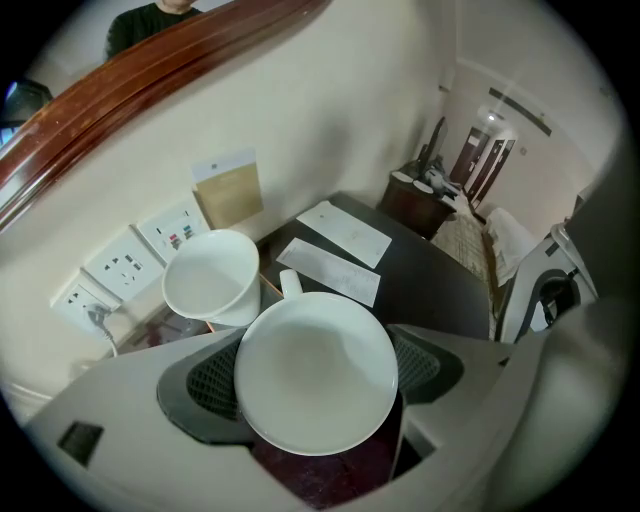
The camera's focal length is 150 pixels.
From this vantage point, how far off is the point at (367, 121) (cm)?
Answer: 36.9 cm
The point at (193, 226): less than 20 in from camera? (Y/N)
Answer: Y
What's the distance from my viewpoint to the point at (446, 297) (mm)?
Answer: 262 mm
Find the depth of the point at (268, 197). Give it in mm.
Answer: 279 mm
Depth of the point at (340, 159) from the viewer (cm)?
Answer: 38.8 cm
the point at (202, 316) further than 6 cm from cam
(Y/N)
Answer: Y
